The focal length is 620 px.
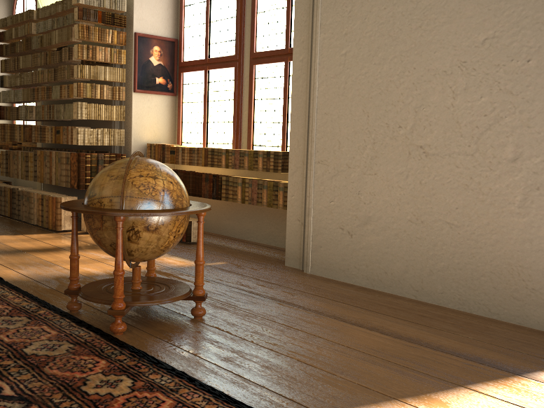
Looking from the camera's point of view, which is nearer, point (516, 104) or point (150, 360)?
point (150, 360)

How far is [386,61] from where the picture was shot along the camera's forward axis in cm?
652

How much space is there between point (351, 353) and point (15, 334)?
8.40 ft

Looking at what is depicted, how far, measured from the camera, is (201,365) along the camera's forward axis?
169 inches

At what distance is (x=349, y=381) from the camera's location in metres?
4.10

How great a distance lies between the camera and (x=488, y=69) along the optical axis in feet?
18.7

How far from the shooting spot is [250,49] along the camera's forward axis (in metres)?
9.46

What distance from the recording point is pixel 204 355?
4.50 metres

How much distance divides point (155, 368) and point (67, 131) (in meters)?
7.00

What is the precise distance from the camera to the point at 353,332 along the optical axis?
17.0 feet

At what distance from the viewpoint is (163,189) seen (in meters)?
5.05

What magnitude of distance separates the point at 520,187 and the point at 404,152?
4.19ft

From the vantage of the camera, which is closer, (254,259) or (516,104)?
(516,104)

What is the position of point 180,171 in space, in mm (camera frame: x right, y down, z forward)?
(-1459, -517, 9919)

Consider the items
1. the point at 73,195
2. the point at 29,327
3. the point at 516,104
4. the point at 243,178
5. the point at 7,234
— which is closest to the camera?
the point at 29,327

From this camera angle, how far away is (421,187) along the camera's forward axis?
6272 millimetres

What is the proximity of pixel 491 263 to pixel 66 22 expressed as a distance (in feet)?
25.9

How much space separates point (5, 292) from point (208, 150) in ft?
13.7

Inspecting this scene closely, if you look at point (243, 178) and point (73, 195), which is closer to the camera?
point (243, 178)

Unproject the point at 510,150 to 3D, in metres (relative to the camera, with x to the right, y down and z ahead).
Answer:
(2.13, -0.48, 5.59)

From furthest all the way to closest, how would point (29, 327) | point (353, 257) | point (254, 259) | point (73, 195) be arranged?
1. point (73, 195)
2. point (254, 259)
3. point (353, 257)
4. point (29, 327)

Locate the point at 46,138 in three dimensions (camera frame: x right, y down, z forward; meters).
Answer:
(-3.96, -1.16, 10.84)

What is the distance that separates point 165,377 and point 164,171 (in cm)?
186
